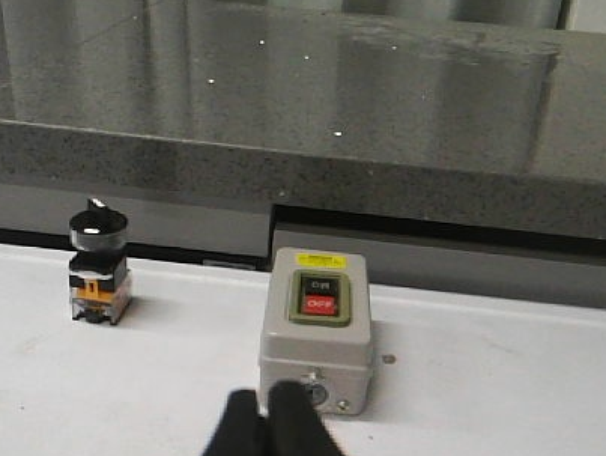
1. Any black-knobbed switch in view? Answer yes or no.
yes
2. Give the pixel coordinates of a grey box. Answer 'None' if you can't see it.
315,331
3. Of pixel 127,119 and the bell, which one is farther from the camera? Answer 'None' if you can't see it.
None
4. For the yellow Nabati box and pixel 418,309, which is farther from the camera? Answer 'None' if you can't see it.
None
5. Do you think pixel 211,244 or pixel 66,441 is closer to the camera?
pixel 66,441
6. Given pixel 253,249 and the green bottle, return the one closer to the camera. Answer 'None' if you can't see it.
None
